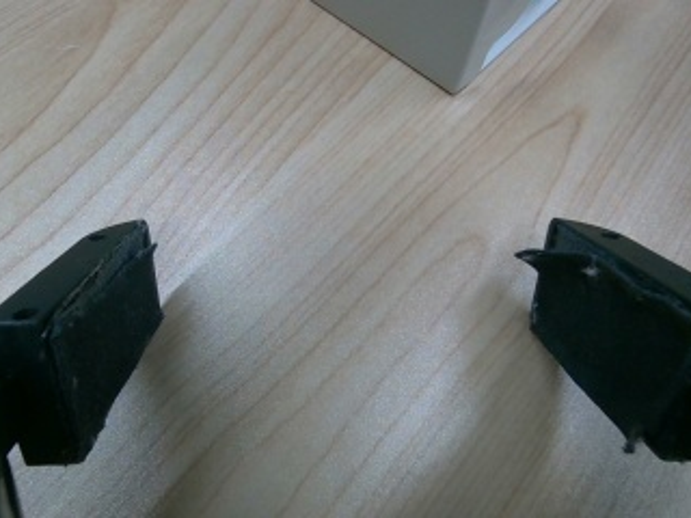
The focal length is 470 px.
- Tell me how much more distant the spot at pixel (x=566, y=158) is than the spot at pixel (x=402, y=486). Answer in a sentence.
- I'd say 34 millimetres.
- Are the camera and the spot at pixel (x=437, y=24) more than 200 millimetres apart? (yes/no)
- no
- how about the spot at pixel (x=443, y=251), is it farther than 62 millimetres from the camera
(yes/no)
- yes
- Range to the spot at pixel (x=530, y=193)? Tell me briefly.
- Looks like 118 millimetres.
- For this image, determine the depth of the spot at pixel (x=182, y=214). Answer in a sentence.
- It's 109 millimetres away.
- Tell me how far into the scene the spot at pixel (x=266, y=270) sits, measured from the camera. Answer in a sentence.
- It's 105 millimetres away.
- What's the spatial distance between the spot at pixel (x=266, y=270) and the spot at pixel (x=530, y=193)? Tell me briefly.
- approx 67 millimetres
